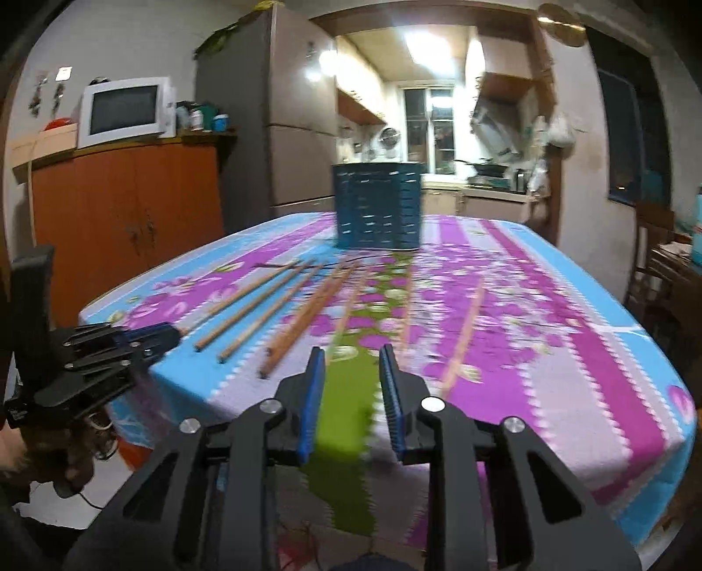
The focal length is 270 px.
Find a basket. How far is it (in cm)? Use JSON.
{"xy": [376, 197], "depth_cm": 39.1}
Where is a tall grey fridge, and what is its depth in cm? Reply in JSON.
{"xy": [266, 78], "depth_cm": 82.2}
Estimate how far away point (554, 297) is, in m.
0.246
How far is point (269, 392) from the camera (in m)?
0.152
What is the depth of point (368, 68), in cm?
227.8
